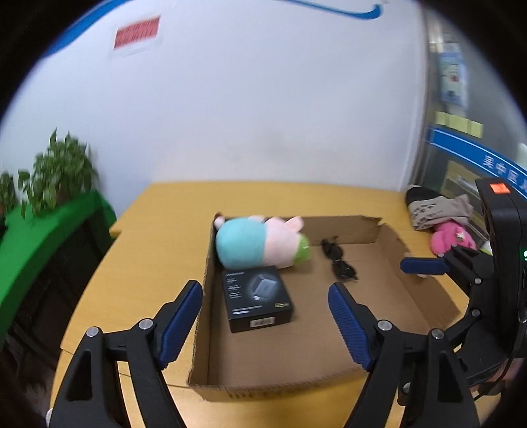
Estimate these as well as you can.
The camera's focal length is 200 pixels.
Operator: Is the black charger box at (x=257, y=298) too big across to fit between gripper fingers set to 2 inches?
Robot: yes
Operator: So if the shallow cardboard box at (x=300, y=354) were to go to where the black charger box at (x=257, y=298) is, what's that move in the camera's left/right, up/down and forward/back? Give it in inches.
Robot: left by 2.6, up by 3.3, forward by 1.4
